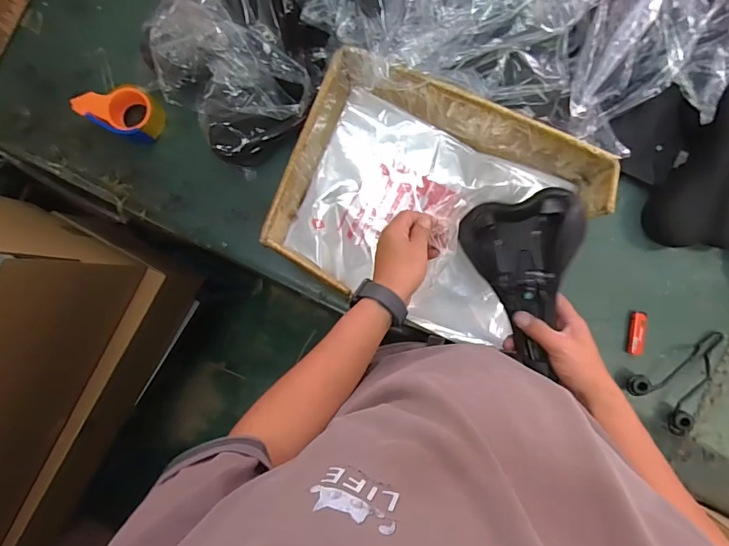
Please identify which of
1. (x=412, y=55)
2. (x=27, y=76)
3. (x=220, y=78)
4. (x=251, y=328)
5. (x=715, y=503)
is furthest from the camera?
(x=251, y=328)

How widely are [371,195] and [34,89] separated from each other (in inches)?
27.22

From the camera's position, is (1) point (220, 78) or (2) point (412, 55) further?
(1) point (220, 78)

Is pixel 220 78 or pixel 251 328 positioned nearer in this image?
pixel 220 78

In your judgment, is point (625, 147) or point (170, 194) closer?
point (625, 147)

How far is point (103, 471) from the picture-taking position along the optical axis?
4.036 feet

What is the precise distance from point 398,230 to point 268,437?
0.293 meters

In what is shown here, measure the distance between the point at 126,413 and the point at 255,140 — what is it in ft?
2.481

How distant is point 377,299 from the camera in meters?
0.514

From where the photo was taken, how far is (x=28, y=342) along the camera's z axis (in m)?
0.688

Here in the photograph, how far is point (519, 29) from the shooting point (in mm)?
579

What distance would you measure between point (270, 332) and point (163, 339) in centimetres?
51.0

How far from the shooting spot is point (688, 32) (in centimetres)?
60.4

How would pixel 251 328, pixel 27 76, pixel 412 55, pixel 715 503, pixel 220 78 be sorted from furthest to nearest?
1. pixel 251 328
2. pixel 27 76
3. pixel 715 503
4. pixel 220 78
5. pixel 412 55

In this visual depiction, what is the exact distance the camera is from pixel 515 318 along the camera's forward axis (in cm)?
55.9

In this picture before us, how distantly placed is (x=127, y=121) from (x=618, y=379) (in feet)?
3.252

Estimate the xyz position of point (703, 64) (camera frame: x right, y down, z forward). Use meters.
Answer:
(0.525, -0.323, 0.677)

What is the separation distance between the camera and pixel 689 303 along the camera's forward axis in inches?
29.94

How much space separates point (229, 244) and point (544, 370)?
57.3 cm

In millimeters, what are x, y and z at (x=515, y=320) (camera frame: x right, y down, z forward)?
(193, 60, 560)

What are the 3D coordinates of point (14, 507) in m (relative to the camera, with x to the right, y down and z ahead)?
(-0.707, 0.475, 0.884)

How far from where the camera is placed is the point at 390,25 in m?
0.556

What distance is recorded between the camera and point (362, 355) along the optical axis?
49.3cm
